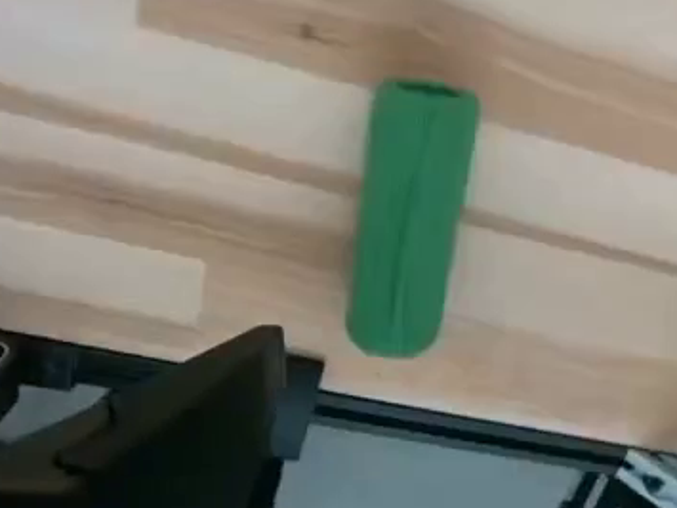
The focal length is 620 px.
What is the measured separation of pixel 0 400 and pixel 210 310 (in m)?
0.087

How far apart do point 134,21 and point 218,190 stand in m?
0.066

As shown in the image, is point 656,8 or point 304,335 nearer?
point 656,8

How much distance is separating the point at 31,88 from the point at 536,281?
210mm

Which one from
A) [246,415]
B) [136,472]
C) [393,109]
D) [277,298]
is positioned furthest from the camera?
[277,298]

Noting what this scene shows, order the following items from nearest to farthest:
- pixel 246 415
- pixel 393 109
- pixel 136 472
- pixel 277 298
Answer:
1. pixel 136 472
2. pixel 246 415
3. pixel 393 109
4. pixel 277 298

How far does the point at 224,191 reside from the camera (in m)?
0.255

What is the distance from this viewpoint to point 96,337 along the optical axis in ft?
0.950

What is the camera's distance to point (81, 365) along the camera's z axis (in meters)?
0.296

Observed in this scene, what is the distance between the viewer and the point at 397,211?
8.62 inches

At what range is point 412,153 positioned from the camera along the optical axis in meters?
0.209

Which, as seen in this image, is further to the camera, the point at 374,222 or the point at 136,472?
the point at 374,222

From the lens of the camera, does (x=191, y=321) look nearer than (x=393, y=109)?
No

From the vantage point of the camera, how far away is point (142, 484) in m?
0.070

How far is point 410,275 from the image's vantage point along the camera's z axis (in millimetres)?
227

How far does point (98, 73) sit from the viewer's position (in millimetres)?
239

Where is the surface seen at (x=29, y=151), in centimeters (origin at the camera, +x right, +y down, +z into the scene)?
(-11.4, -3.9, 25.5)

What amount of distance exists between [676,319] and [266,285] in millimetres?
186

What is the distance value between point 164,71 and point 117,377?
0.462ft

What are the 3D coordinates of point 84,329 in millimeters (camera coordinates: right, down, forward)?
(-107, 32, 289)

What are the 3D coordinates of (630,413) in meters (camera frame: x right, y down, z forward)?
(0.146, 0.080, 0.290)

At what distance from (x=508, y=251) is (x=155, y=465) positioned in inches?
8.17

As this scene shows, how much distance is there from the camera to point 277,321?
0.280 meters
